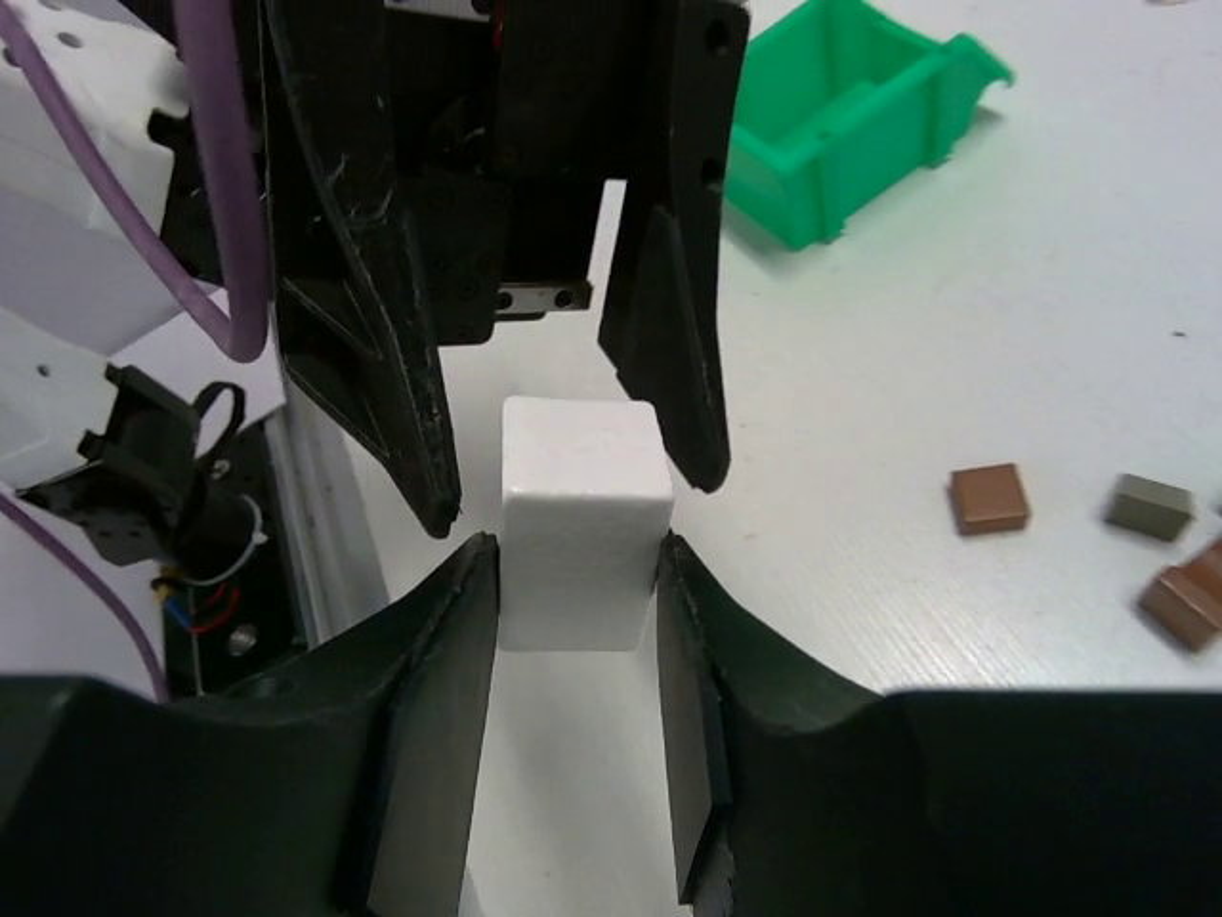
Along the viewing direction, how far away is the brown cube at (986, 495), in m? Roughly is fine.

Estimated at 0.36 metres.

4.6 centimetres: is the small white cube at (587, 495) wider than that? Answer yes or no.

no

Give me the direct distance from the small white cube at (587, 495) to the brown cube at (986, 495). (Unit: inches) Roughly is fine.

Straight line: 12 inches.

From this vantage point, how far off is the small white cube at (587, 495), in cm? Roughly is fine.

Maybe 13 centimetres.

